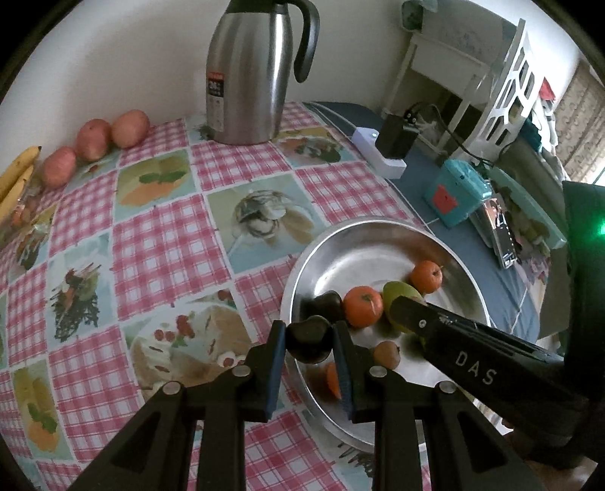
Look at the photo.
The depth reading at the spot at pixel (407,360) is 0.198 m.
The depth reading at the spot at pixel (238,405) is 0.064 m.
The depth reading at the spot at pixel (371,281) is 0.233 m.
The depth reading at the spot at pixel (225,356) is 0.172 m.
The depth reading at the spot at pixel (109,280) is 0.174 m.
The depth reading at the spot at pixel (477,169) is 0.426 m.
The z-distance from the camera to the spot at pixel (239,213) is 0.244 m.
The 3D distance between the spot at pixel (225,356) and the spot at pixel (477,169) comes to 0.637 m.
